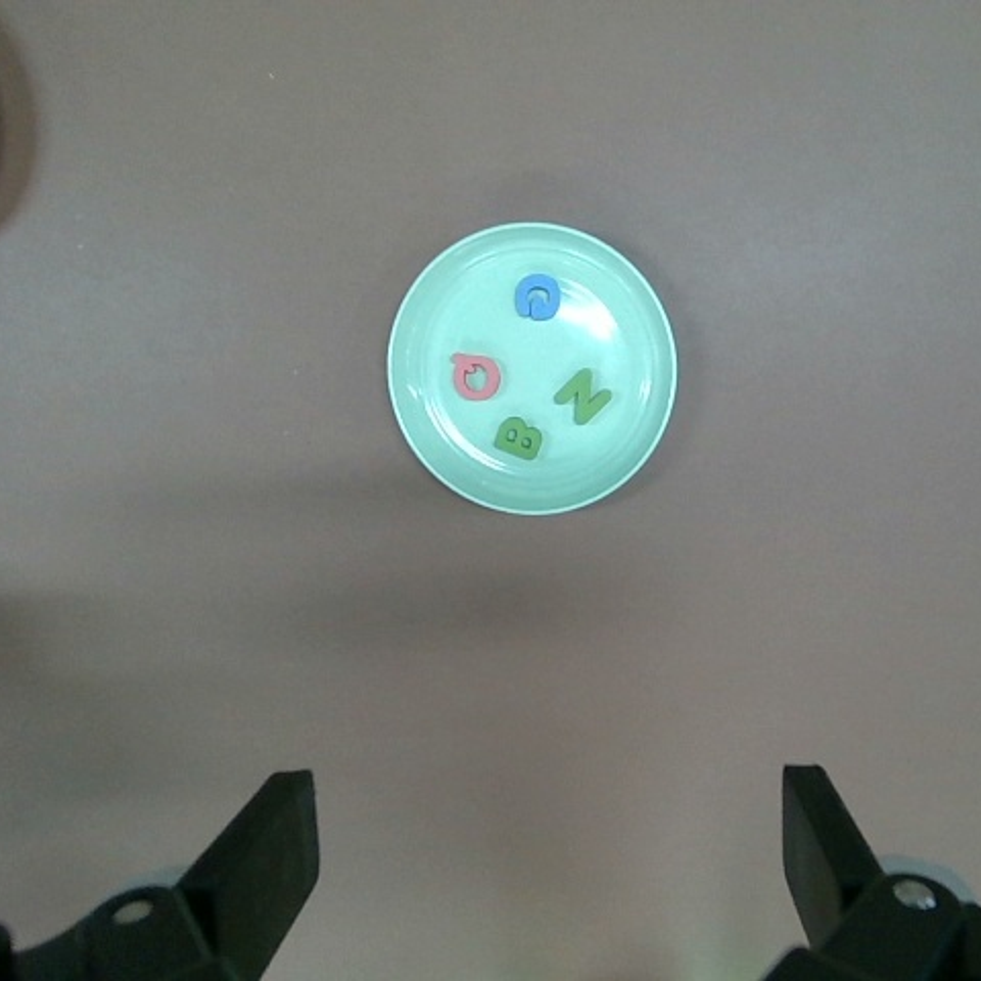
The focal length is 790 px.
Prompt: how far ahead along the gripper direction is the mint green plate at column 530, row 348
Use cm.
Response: 41 cm.

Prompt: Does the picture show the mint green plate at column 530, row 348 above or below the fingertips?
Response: Above.

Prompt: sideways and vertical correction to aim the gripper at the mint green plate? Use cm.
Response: Left: 4 cm, then up: 12 cm.

